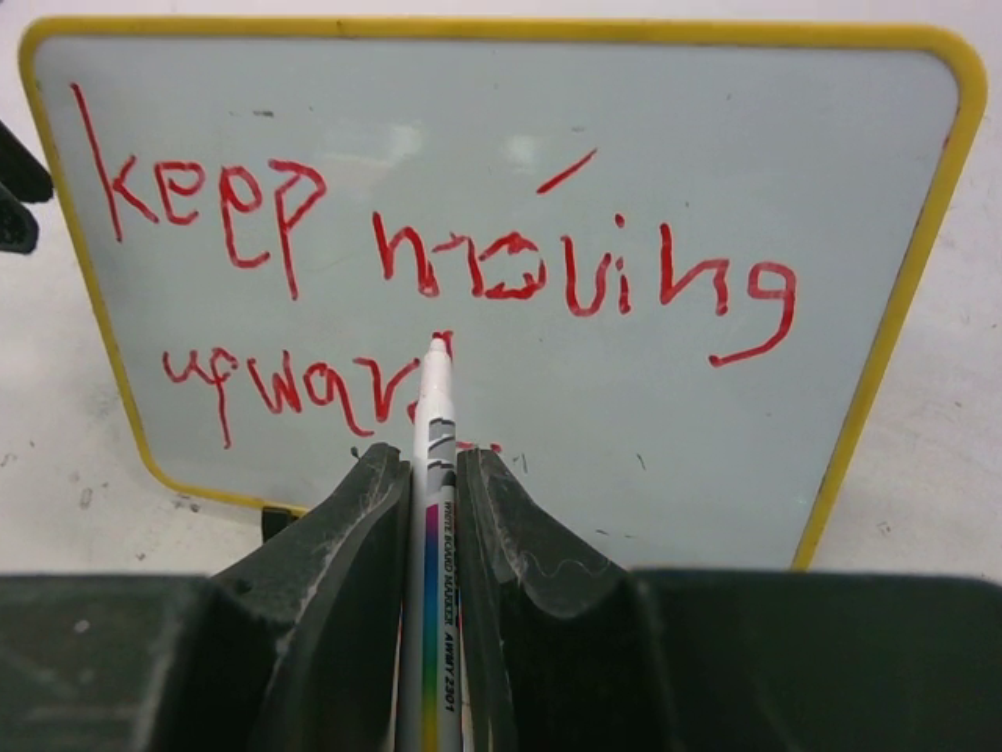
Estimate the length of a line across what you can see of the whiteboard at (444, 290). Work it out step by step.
Actual size: about 29.6 cm
Opposite edges: (88, 286), (910, 297)
Size in the image = sqrt((910 - 88)^2 + (297 - 286)^2) = 822 px
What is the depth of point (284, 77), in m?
0.213
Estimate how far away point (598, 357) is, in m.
0.233
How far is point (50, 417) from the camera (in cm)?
39.2
